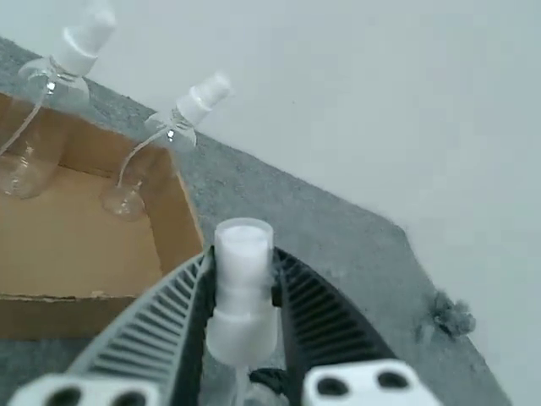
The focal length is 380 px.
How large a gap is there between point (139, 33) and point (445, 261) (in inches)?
24.95

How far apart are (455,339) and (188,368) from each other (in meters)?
0.66

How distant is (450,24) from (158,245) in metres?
0.46

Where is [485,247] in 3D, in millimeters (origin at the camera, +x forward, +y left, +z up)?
(675, -384, -70)

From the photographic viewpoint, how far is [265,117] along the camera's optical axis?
0.55 m

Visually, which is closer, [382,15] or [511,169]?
[382,15]

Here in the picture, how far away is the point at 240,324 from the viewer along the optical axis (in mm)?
131

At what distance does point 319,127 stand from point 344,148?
67 millimetres

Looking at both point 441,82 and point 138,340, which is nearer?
point 138,340

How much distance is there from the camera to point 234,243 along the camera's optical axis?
12.7cm

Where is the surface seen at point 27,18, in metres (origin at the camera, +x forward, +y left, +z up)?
(0.405, 0.256, 0.202)

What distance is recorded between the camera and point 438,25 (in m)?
0.49

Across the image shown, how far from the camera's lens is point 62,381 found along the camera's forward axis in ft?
0.25

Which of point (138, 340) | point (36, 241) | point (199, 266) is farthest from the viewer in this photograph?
point (36, 241)

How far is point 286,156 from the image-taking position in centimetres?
60.9

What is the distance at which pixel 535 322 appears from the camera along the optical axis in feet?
1.98

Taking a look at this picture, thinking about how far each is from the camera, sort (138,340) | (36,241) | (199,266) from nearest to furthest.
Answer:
(138,340)
(199,266)
(36,241)

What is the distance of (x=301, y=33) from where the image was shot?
46.2 centimetres

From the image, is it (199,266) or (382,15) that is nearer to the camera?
(199,266)

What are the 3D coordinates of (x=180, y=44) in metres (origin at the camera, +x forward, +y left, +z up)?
(0.449, 0.102, 0.191)

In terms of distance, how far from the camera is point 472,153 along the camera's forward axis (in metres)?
0.69

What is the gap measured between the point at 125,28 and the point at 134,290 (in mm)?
292

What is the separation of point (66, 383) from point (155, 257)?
0.950 feet
